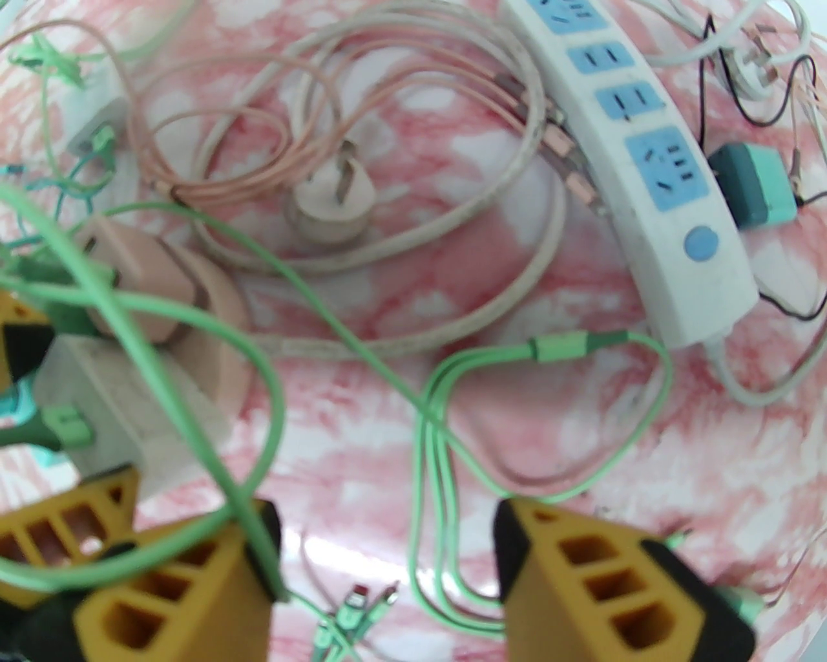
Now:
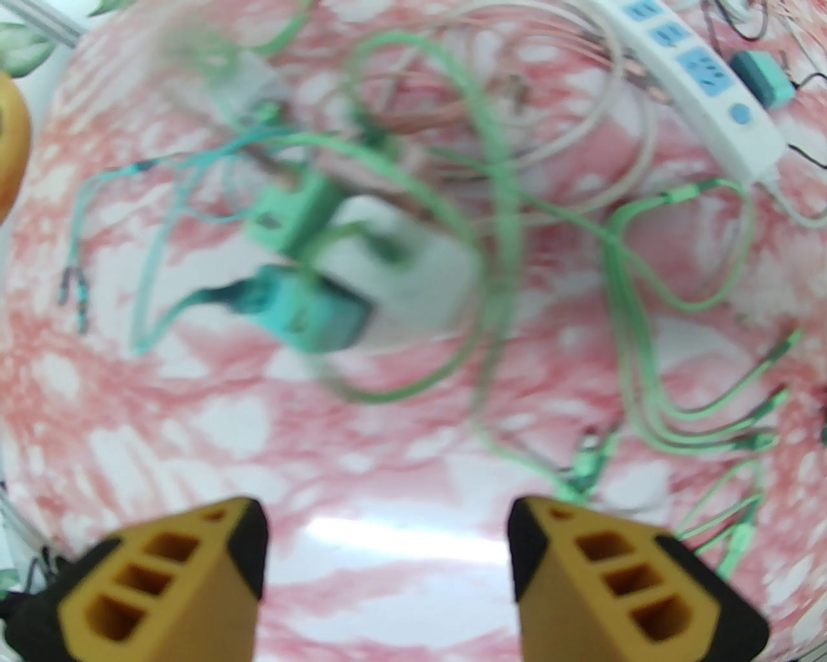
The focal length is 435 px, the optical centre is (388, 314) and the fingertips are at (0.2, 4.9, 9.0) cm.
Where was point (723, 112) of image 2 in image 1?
[672, 237]
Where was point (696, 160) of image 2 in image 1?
[608, 293]
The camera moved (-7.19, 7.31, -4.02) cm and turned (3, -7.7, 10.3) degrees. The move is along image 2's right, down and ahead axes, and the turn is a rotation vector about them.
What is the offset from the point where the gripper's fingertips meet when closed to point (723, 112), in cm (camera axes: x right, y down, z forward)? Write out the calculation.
Match in image 1: (672, 237)
Lens distortion: too large to triangulate
Depth ≈ 16.3 cm
Right of the camera ≈ 19.3 cm
Down from the camera ≈ -11.6 cm
From the fingertips = (right, down, depth) − fingertips = (19.3, -11.6, 16.3) − (0.2, 4.9, 9.0) = (19.1, -16.5, 7.3) cm
If I closed now, would that point be between the fingertips? no
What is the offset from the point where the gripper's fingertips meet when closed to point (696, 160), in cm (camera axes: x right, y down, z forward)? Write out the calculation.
Match in image 1: (608, 293)
Lens distortion: too large to triangulate
Depth ≈ 19.3 cm
Right of the camera ≈ 18.5 cm
Down from the camera ≈ -9.2 cm
From the fingertips = (right, down, depth) − fingertips = (18.5, -9.2, 19.3) − (0.2, 4.9, 9.0) = (18.3, -14.1, 10.3) cm
If I closed now, would that point be between the fingertips? no
